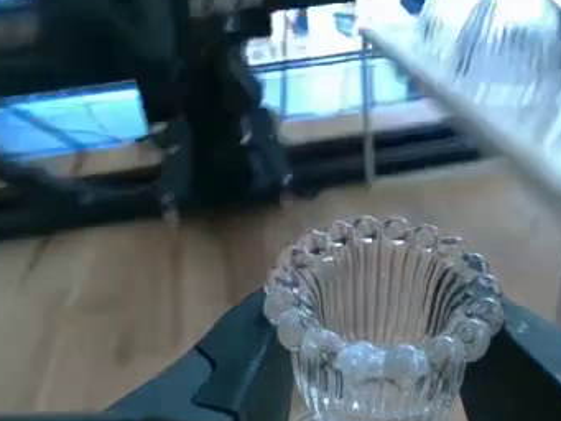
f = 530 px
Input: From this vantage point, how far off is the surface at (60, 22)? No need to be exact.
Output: Approximately 27 centimeters.
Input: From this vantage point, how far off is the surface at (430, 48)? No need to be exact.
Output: Approximately 36 centimeters.
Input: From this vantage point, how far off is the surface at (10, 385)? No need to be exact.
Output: Approximately 35 centimeters.
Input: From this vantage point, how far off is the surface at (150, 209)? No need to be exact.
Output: Approximately 51 centimeters.
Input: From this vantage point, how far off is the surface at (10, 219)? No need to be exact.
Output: Approximately 51 centimeters.
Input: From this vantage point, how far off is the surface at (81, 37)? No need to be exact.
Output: Approximately 27 centimeters.
